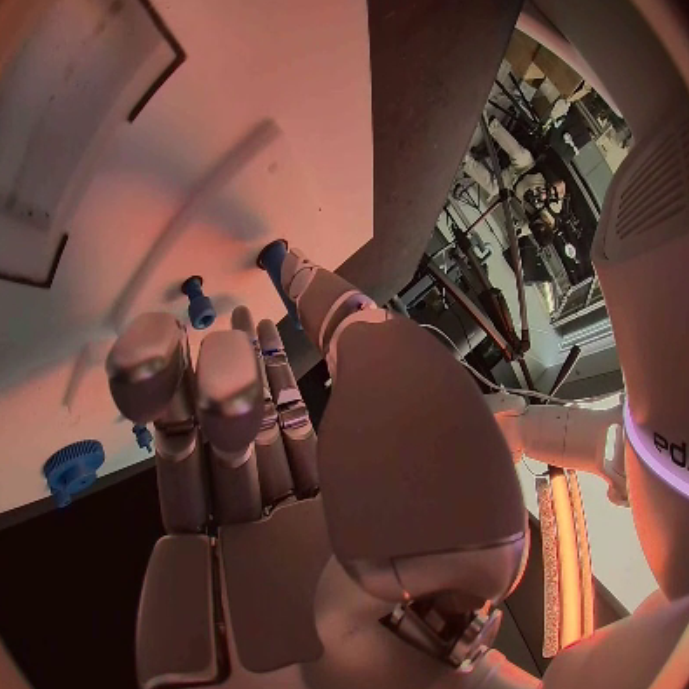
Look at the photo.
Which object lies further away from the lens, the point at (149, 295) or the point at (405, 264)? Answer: It's the point at (405, 264).
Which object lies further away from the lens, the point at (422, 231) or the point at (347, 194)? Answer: It's the point at (422, 231).
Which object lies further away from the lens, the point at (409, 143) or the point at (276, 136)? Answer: It's the point at (409, 143).
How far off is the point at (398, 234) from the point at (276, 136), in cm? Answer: Roughly 23.9 cm in a straight line.
